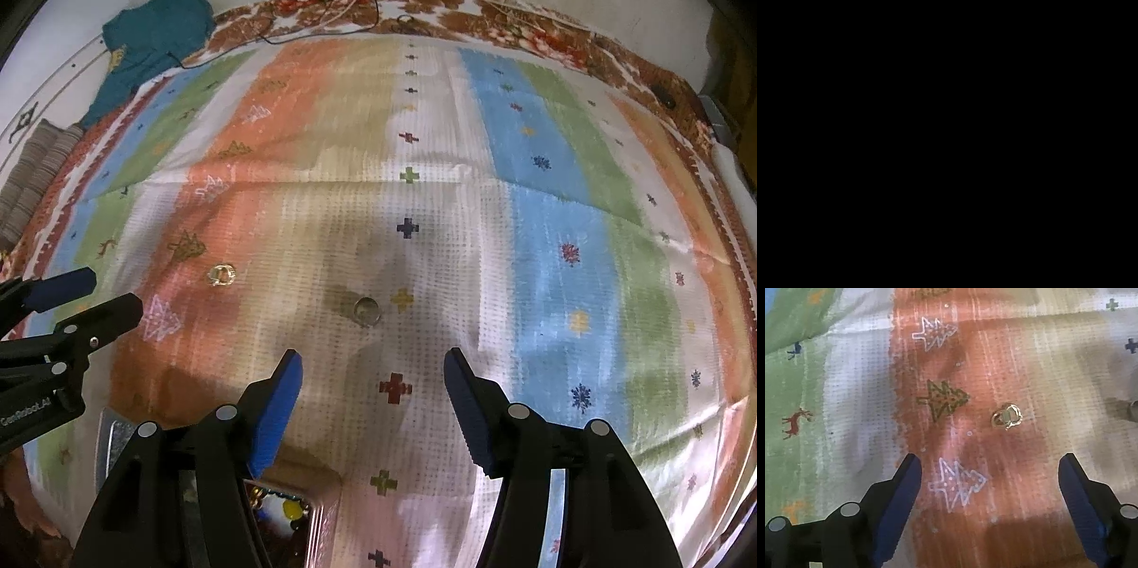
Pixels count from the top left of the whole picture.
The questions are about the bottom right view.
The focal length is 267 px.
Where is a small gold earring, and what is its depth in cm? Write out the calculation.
Pixel: (1006, 416)
Endpoints: (991, 422), (1020, 410)
Size in the image = sqrt((1020 - 991)^2 + (422 - 410)^2) = 31 px
True size ≈ 2.5 cm
Depth = focal length * true size / size in the image = 267 * 2.5 / 31 = 21.5 cm
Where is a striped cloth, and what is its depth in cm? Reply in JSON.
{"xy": [820, 385], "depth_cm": 20.5}
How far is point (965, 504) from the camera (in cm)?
17.6
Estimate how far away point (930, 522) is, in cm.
16.5
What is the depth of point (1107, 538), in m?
0.068
